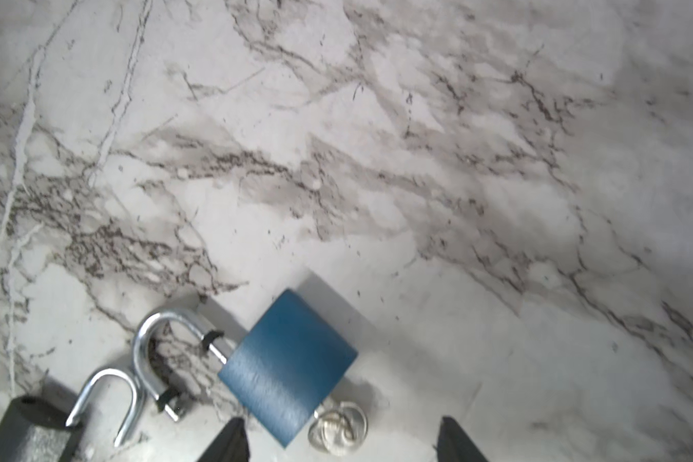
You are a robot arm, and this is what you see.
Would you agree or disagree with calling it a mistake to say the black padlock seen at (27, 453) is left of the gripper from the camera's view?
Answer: Disagree
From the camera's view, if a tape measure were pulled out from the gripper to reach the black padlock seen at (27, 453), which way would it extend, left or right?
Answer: Left
